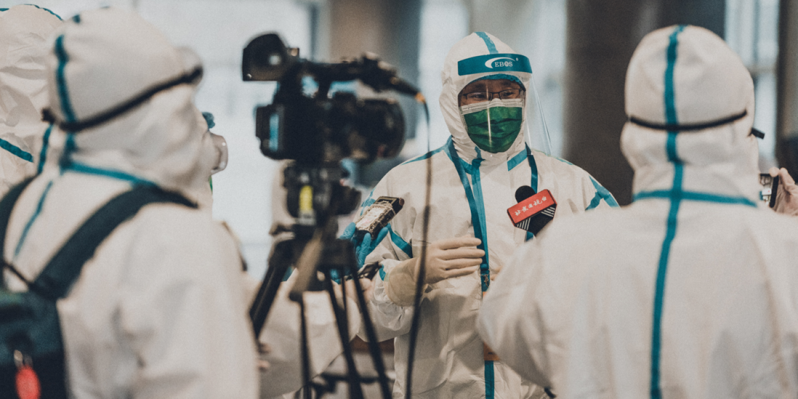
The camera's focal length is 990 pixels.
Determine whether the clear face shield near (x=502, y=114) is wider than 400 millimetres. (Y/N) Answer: N.
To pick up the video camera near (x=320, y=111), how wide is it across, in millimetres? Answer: 191 millimetres.
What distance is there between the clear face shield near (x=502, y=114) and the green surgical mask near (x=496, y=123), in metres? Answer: 0.028 metres.
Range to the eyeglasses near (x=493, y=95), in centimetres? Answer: 238.6 centimetres.
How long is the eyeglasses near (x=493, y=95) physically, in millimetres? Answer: 145 millimetres.
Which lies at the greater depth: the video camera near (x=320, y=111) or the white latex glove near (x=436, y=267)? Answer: The white latex glove.
